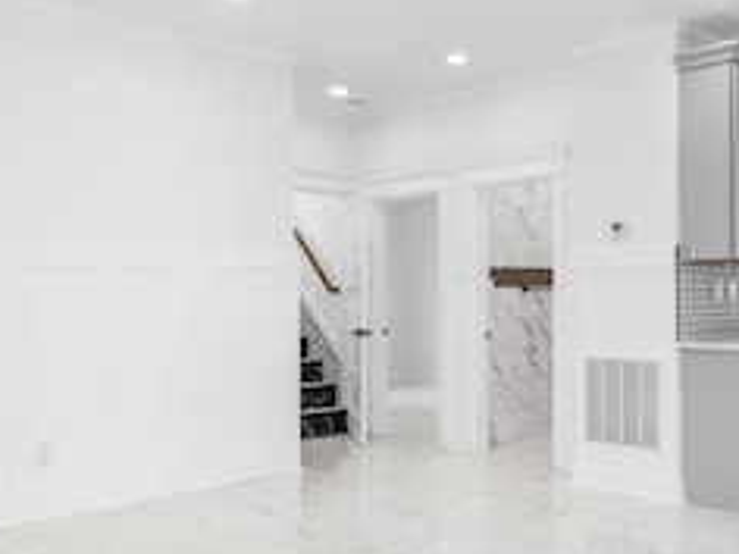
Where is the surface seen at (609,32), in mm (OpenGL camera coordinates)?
(1497, 1498, -5495)

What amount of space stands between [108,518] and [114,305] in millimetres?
1220

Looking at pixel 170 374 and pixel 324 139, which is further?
pixel 324 139

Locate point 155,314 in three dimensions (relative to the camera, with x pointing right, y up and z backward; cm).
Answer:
(-127, -24, -561)

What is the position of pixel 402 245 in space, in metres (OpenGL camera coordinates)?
(0.46, 0.38, -11.33)

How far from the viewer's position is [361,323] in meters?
7.59

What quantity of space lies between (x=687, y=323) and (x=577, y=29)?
1.92 m

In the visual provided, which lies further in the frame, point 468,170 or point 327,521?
point 468,170

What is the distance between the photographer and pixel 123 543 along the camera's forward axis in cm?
460

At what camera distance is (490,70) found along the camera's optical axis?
6.48 m

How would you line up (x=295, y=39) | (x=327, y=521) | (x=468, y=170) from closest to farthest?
(x=327, y=521) → (x=295, y=39) → (x=468, y=170)

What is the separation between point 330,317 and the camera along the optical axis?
873 cm

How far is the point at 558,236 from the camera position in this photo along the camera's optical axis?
249 inches

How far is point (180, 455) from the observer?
5673 millimetres

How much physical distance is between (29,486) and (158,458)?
0.76 meters

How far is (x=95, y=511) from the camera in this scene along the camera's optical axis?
17.2ft

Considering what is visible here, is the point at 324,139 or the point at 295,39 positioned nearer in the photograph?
the point at 295,39

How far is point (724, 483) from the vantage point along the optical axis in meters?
4.97

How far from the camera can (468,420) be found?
23.5ft

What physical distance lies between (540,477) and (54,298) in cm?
327

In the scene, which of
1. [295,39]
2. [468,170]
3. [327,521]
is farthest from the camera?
[468,170]

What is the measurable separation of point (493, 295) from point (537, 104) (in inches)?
79.1

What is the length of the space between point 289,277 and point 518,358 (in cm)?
279
